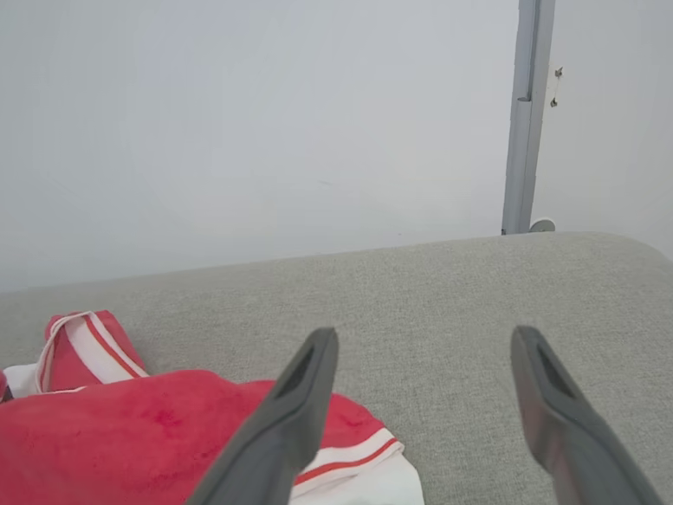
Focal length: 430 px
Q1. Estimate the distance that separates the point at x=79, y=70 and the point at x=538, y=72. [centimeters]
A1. Close to 52.5 cm.

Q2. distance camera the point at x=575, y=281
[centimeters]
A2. It's 35.1 cm away.

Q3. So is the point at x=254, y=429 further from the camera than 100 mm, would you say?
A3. no

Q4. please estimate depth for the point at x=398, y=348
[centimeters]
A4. It's roughly 30.5 cm from the lens.

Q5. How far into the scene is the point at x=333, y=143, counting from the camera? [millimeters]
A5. Around 533 mm.

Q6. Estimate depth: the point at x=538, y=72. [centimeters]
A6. I'd say 52.2 cm.

